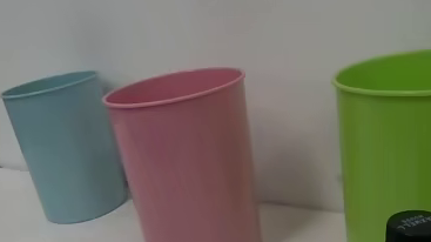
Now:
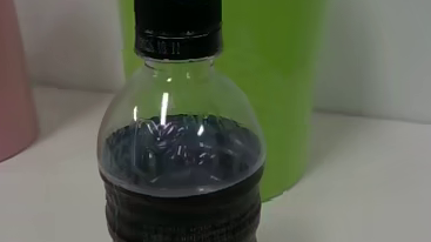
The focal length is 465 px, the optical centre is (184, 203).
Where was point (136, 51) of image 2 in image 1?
out of view
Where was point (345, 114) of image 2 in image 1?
out of view
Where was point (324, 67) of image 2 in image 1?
out of view
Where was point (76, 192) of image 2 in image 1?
out of view
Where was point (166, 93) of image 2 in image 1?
out of view
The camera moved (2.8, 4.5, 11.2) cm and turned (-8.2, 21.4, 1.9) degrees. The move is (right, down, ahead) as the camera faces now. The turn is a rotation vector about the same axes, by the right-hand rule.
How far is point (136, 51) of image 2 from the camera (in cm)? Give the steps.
Match in image 1: out of view, so can't triangulate
Depth by eye ≈ 16.5 cm
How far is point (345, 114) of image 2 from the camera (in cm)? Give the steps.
Match in image 1: out of view, so can't triangulate
Depth by eye ≈ 50.2 cm
